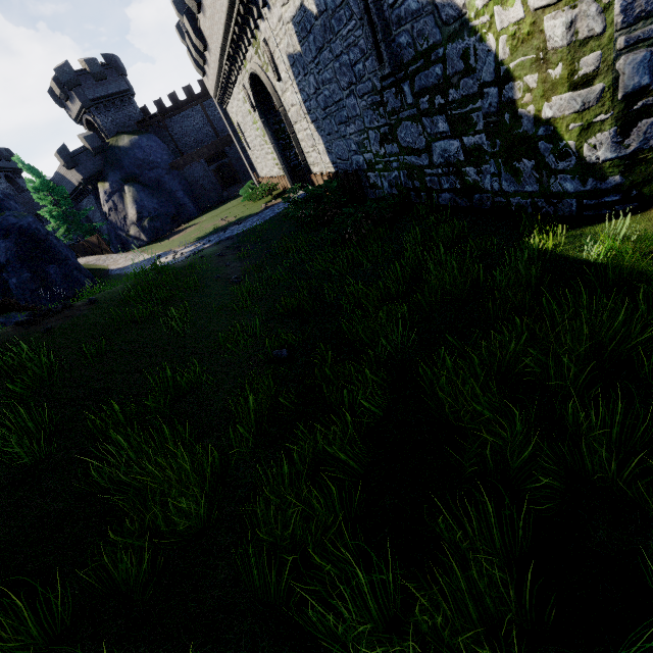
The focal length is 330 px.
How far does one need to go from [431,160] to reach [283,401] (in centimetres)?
744

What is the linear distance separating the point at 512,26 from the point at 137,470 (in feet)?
26.7

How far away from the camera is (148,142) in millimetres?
35781

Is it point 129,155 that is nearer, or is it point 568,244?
point 568,244

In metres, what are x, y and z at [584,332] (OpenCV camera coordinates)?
(2.68, 0.06, 3.39)

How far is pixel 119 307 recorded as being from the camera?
8.31 m

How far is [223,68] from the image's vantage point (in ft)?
68.2

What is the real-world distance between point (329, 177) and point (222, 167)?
35.8m

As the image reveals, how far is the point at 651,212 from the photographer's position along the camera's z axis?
504 cm

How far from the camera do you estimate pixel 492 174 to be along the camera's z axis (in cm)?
696

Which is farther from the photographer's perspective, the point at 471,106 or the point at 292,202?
the point at 292,202

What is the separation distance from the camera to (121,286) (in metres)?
10.7

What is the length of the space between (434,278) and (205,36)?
80.5 feet

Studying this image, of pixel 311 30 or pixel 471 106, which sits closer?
pixel 471 106

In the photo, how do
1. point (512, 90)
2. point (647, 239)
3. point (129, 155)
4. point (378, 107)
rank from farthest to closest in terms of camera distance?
point (129, 155), point (378, 107), point (512, 90), point (647, 239)

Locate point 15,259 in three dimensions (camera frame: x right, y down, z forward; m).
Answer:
(-18.51, -3.98, 19.45)

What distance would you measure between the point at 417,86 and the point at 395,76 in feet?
2.86

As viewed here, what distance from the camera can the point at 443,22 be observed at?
20.1 feet

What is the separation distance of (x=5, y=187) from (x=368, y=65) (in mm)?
55539

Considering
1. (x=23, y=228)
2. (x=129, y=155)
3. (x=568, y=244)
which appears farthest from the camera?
(x=129, y=155)

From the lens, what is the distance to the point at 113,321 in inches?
293

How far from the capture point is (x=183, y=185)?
121 feet

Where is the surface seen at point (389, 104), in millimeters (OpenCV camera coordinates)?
(1685, -5958, 8766)
